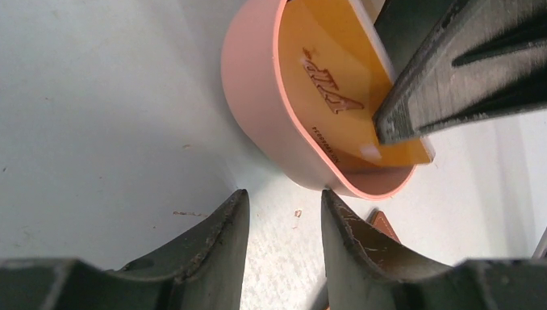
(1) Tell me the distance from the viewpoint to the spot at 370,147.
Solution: about 5.9 in
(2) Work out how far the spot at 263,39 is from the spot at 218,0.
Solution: about 1.9 in
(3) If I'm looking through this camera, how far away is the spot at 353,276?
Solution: about 2.9 in
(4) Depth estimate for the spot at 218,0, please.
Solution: about 5.7 in
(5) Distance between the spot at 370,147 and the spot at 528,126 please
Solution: about 14.5 in
